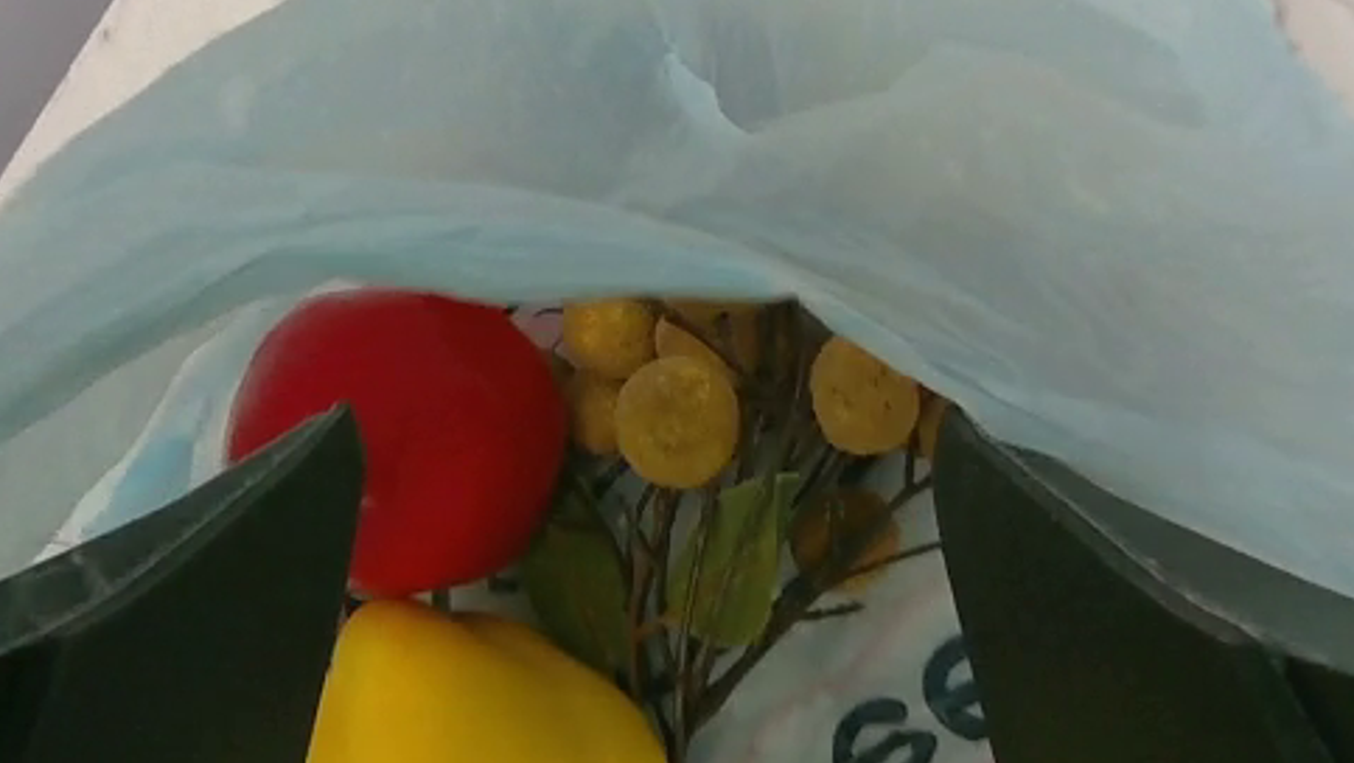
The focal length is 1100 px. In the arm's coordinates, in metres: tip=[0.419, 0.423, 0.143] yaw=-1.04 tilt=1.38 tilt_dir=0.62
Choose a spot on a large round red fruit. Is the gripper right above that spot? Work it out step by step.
Large round red fruit: pixel (449, 391)
Where the gripper would land: (875, 614)
Gap right in the image ≈ -0.068 m
Gap up in the image ≈ 0.039 m
Image right, in the arm's axes = (cos(yaw), sin(yaw)) = (cos(-1.04), sin(-1.04)) = (0.506, -0.862)
Image up, in the arm's axes = (-sin(yaw), cos(yaw)) = (0.862, 0.506)
Move = gap right × image right + gap up × image up = -0.068 × (0.506, -0.862) + 0.039 × (0.862, 0.506) = (-0.001, 0.078) m
New position = tip + move = (0.419, 0.423) + (-0.001, 0.078) = (0.418, 0.501) m
Length of the move = √((-0.001)² + 0.078²) = 0.078 m
Lined up (within 0.02 m)? 0.078 ≥ 0.02, so no
